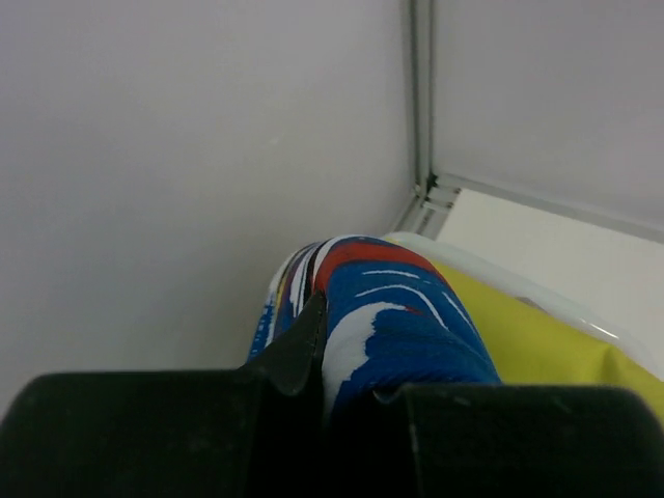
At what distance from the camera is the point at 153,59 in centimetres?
20.5

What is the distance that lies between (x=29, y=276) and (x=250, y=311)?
7.46 inches

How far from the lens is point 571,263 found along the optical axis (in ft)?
1.579

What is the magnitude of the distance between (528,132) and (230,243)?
37.8 centimetres

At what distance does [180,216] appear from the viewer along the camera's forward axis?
257 millimetres

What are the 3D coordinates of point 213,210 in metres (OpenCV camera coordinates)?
(-0.086, -0.027, 0.279)

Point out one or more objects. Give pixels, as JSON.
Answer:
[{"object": "trousers", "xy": [399, 311]}]

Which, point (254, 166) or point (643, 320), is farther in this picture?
point (643, 320)

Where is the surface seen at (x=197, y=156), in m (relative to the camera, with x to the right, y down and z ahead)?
(-0.087, -0.058, 0.251)

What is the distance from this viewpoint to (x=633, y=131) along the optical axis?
41.8 cm

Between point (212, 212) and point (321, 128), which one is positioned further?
point (321, 128)

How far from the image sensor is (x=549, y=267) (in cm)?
48.4

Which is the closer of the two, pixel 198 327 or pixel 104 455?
pixel 104 455

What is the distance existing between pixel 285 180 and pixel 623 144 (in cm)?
37.0

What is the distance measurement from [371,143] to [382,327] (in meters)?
0.384

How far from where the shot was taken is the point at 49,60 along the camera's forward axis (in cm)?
16.7

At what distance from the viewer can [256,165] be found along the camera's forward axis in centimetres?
30.1

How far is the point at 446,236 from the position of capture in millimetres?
536
